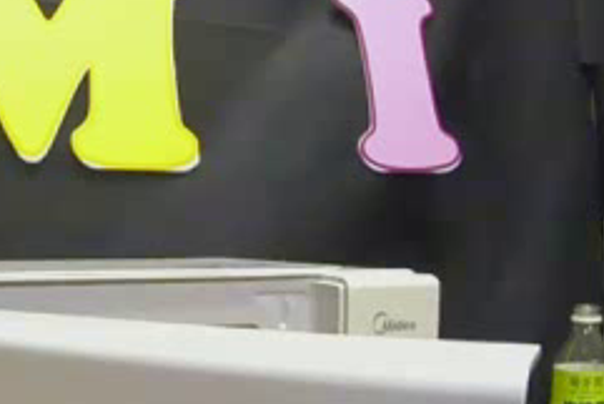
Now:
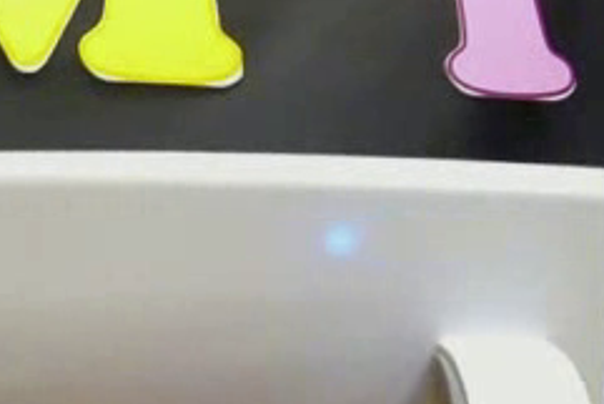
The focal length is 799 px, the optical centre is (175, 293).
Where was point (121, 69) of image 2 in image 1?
[105, 158]
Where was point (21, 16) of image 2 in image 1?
[24, 114]
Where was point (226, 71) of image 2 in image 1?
[187, 158]
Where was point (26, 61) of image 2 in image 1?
[30, 153]
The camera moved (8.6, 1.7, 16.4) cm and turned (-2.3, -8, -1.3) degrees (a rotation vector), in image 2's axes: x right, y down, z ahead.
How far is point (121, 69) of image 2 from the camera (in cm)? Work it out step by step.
In image 1: (105, 158)
Lens distortion: too large to triangulate
Depth by eye: about 62.3 cm
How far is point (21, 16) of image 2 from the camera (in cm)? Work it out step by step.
In image 1: (24, 114)
Lens distortion: too large to triangulate
Depth by eye: about 59.9 cm
